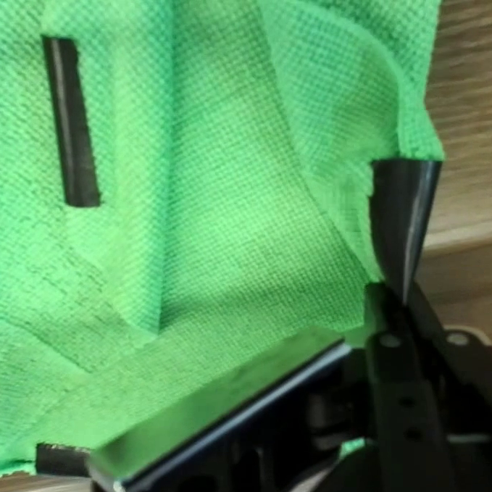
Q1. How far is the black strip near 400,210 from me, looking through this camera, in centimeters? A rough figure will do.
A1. 14 centimeters

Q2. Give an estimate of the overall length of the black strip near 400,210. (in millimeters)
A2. 34 millimeters

